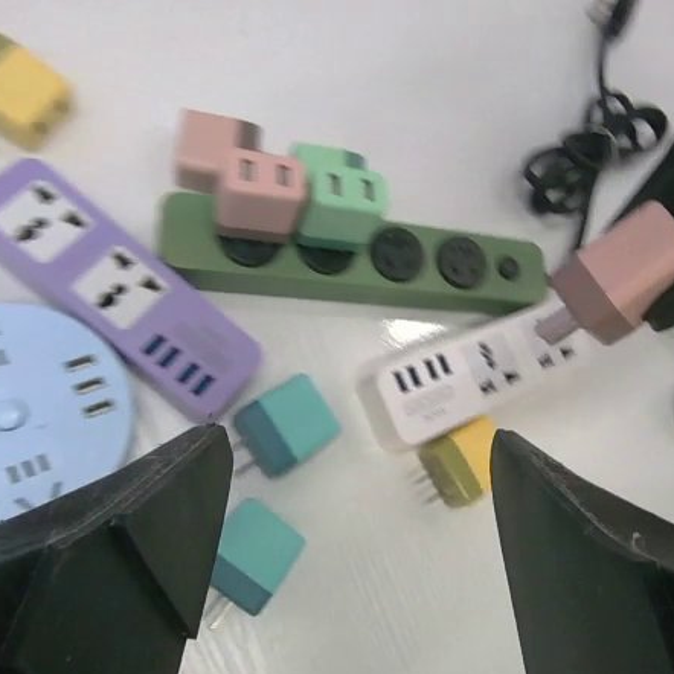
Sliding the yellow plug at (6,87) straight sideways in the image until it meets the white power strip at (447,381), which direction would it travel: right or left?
Right.

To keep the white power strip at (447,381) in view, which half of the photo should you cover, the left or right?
Left.

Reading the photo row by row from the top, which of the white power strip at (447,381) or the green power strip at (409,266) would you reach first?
The green power strip.

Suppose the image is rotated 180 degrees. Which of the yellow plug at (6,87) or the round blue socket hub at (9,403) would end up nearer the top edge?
The round blue socket hub.

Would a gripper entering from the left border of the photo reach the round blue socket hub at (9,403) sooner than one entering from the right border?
Yes.

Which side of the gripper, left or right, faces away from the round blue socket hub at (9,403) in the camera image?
Right.

